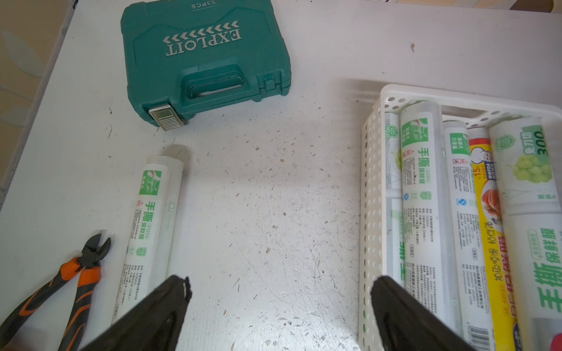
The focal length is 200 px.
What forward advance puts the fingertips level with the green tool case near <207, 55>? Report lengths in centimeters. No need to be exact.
28

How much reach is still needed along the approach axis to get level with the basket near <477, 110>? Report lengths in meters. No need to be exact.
0.23

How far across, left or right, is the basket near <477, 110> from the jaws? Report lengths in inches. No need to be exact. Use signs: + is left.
-11

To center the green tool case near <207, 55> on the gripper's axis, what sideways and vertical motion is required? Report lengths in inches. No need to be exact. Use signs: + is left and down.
+4, -4

